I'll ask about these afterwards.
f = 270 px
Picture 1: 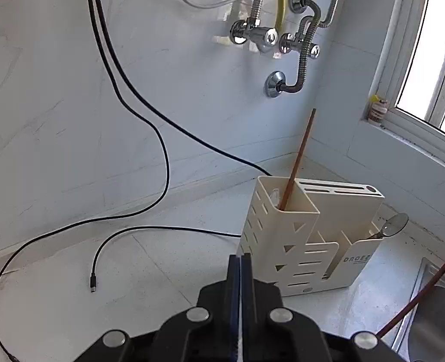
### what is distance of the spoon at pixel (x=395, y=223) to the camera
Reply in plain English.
Somewhere near 13 inches.

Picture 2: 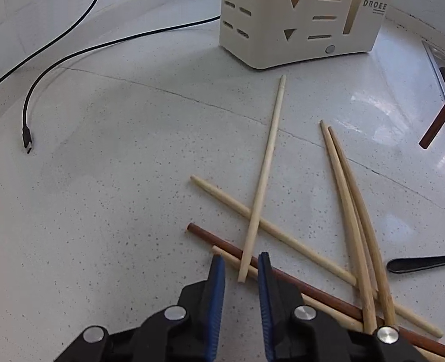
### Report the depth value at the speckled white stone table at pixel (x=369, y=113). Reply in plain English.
Its depth is about 9 inches.

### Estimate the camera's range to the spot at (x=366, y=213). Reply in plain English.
Roughly 6 inches.

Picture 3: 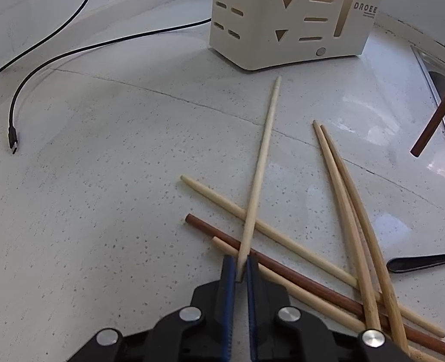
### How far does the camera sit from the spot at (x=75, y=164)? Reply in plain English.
Roughly 7 inches from the viewpoint.

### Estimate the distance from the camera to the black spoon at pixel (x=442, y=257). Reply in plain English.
That's 5 inches.

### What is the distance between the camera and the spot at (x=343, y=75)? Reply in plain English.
The spot at (x=343, y=75) sits about 11 inches away.

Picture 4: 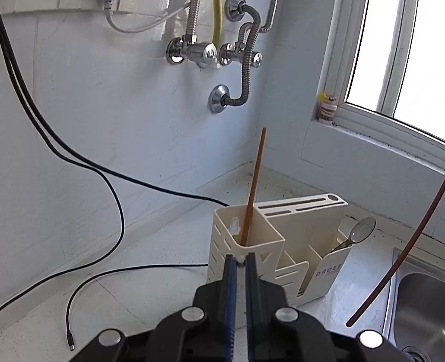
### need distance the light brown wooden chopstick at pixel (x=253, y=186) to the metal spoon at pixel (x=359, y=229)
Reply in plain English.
That's roughly 7 inches.

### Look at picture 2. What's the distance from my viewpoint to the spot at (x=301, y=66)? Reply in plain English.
About 10 inches from the camera.

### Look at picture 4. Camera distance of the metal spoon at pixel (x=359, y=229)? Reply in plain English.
Maybe 14 inches.

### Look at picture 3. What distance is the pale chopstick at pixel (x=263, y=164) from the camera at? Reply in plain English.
Depth: 7 inches.

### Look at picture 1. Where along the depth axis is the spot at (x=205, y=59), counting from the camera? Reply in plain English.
About 16 inches from the camera.

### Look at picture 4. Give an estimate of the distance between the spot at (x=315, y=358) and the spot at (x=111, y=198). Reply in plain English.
Around 16 inches.

